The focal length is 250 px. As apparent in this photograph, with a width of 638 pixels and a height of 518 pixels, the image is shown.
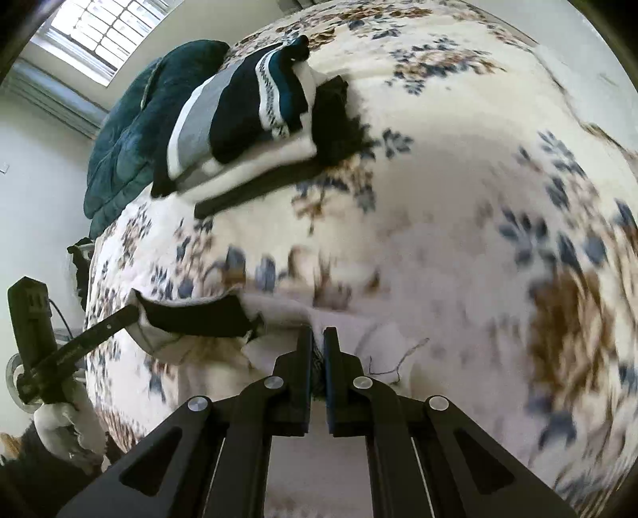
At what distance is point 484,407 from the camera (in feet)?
0.377

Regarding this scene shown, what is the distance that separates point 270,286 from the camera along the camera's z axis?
21.9 centimetres

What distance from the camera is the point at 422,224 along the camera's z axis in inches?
6.76

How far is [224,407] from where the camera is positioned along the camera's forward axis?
6.5cm

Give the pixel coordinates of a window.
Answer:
(99, 32)

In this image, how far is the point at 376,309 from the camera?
172 mm

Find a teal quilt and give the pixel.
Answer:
(131, 131)

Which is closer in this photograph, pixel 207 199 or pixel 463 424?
pixel 463 424

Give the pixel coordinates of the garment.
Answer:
[195, 319]

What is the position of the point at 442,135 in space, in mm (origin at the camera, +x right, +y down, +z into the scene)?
(115, -124, 178)

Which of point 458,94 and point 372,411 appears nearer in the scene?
point 372,411

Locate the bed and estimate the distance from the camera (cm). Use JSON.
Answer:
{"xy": [412, 193], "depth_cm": 18.1}

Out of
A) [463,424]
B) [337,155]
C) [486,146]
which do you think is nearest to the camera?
[463,424]

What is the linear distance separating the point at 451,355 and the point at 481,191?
0.413 ft

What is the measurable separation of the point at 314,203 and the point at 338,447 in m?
0.208

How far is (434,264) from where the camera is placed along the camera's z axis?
0.161 m

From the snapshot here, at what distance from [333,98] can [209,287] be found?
263mm

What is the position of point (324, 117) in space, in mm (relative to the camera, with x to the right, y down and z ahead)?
(9, -175, 240)

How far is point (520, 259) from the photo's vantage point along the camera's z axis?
0.130m

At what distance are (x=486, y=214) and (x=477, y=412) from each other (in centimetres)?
14.1

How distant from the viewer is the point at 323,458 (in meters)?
0.150
